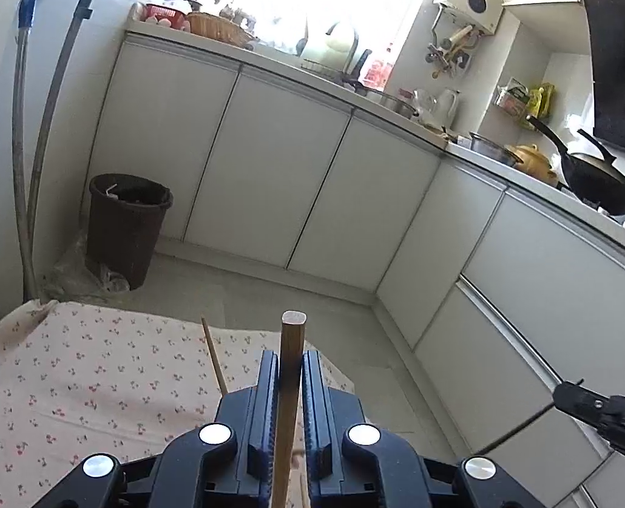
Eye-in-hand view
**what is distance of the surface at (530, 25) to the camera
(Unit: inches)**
Looks like 53.2in.

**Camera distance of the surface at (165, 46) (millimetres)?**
977mm or so.

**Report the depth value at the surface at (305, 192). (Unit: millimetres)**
It's roughly 1307mm from the lens.

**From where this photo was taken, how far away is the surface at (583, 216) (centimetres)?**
72.5cm or so.

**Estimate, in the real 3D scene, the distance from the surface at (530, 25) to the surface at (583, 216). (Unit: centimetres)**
Straight line: 127.7cm.

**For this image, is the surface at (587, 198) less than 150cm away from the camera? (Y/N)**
Y

